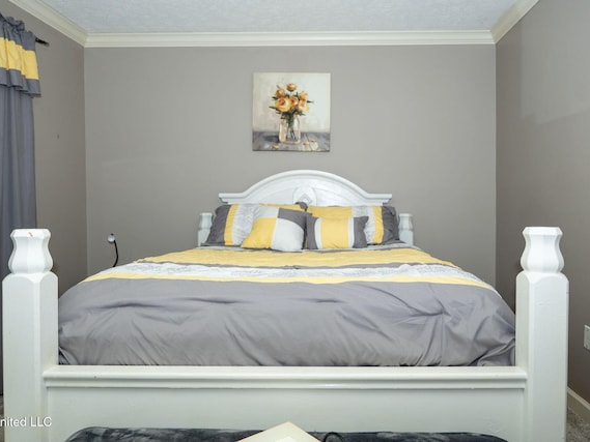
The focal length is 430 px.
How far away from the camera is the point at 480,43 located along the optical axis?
11.4 feet

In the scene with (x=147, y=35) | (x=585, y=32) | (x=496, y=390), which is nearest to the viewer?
(x=496, y=390)

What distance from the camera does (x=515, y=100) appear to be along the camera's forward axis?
3.08 meters

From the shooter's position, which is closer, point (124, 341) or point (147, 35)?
point (124, 341)

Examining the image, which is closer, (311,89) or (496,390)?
(496,390)

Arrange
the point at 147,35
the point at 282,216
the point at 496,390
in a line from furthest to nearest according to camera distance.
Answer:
the point at 147,35 > the point at 282,216 > the point at 496,390

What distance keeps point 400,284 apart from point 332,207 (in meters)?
1.79

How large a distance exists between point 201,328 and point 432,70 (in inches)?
119

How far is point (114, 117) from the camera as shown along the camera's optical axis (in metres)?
3.62

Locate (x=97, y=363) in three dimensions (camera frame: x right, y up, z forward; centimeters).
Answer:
(-62, -45, 134)

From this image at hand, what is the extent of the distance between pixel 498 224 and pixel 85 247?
3415 millimetres

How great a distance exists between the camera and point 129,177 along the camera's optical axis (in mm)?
3632

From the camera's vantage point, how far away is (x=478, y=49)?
11.5ft

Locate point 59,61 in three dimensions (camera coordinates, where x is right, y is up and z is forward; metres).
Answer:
(-1.79, 1.22, 3.27)

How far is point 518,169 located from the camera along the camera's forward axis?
303cm

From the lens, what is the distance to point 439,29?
3406 mm

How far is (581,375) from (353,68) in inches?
104

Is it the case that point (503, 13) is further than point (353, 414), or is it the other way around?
point (503, 13)

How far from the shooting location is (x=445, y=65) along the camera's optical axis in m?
3.51

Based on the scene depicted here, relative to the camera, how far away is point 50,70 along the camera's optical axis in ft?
10.4

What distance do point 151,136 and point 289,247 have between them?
69.0 inches

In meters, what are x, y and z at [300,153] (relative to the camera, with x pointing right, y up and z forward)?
(0.04, 0.56, 3.58)

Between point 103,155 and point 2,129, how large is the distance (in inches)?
43.4
